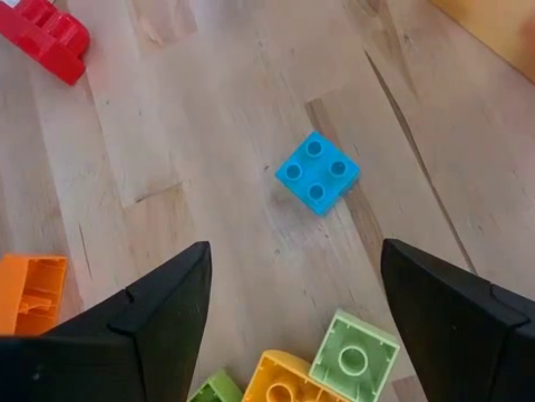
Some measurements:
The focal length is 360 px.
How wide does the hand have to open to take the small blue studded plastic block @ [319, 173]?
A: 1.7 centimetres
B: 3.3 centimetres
B
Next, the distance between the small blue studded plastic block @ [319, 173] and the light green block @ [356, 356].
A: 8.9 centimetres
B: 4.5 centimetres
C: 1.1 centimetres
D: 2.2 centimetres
A
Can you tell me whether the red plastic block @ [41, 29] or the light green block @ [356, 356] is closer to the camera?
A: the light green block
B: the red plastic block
A
